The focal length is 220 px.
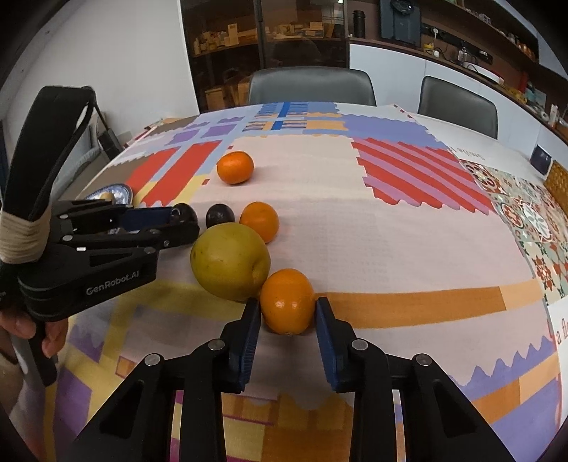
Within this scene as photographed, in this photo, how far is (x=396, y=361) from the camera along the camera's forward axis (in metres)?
0.067

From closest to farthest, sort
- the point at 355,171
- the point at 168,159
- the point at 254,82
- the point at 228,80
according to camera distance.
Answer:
1. the point at 355,171
2. the point at 168,159
3. the point at 254,82
4. the point at 228,80

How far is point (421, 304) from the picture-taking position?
0.419 ft

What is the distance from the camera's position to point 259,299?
0.430 feet

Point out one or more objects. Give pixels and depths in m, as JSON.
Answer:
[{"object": "large yellow-green fruit", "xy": [229, 261], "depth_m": 0.113}, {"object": "plum", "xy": [187, 213], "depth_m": 0.171}]

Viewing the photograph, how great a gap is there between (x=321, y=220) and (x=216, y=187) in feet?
0.419

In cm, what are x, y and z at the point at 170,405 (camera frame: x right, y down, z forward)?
(-4.0, 5.5, 5.2)

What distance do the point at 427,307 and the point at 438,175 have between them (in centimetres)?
20.7

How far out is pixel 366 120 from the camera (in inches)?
14.91

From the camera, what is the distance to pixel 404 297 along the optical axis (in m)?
0.133

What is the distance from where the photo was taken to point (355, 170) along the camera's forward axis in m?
0.238

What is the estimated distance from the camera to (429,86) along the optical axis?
0.503 m

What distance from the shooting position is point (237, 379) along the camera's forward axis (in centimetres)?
6.3

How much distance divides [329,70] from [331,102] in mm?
129

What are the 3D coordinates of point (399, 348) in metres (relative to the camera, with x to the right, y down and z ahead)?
(0.068, 0.063, 0.111)

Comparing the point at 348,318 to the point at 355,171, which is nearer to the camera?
the point at 348,318

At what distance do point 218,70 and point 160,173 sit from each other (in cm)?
115.5

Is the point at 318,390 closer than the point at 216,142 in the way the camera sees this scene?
Yes
